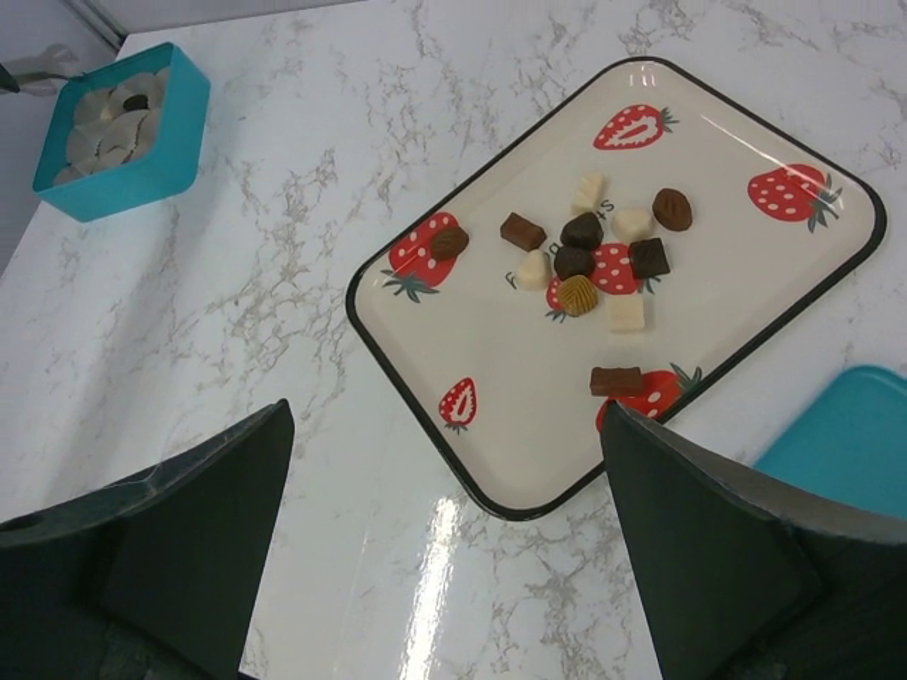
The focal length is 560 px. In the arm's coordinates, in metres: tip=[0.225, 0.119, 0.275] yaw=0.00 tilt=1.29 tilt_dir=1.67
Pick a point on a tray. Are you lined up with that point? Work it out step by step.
Tray: at (486, 361)
Going straight down, the gripper lands at: (570, 515)
Gap right in the picture ≈ -0.055 m
Gap up in the picture ≈ 0.119 m
Picture right, in the arm's axes = (cos(yaw), sin(yaw)) = (cos(0.00), sin(0.00)) = (1.000, 0.000)
Picture up, in the arm's axes = (-sin(yaw), cos(yaw)) = (0.000, 1.000)
Move = gap right * picture right + gap up * picture up = -0.055 * (1.000, 0.000) + 0.119 * (0.000, 1.000) = (-0.055, 0.119) m
New position = tip + move = (0.225, 0.119) + (-0.055, 0.119) = (0.170, 0.238) m
Length of the move = sqrt((-0.055)^2 + 0.119^2) = 0.131 m
Lined up (within 0.02 m)? 0.131 >= 0.02, so no
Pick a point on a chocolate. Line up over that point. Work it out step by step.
Chocolate: at (517, 230)
Going straight down, the gripper lands at: (570, 515)
Gap right in the picture ≈ -0.021 m
Gap up in the picture ≈ 0.226 m
Picture right, in the arm's axes = (cos(yaw), sin(yaw)) = (cos(0.00), sin(0.00)) = (1.000, 0.000)
Picture up, in the arm's axes = (-sin(yaw), cos(yaw)) = (0.000, 1.000)
Move = gap right * picture right + gap up * picture up = -0.021 * (1.000, 0.000) + 0.226 * (0.000, 1.000) = (-0.021, 0.226) m
New position = tip + move = (0.225, 0.119) + (-0.021, 0.226) = (0.204, 0.345) m
Length of the move = sqrt((-0.021)^2 + 0.226^2) = 0.227 m
Already lined up (within 0.02 m)? 0.227 >= 0.02, so no
